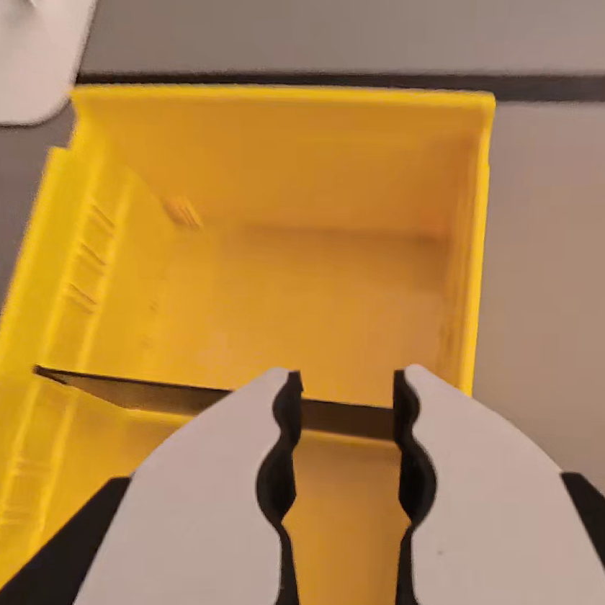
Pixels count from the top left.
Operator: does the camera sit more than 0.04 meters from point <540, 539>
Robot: yes
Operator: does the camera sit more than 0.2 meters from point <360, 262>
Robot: yes
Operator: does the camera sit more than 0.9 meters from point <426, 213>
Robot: no
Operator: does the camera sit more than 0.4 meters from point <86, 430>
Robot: no
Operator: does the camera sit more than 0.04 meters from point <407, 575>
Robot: yes
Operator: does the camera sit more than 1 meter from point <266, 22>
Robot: no
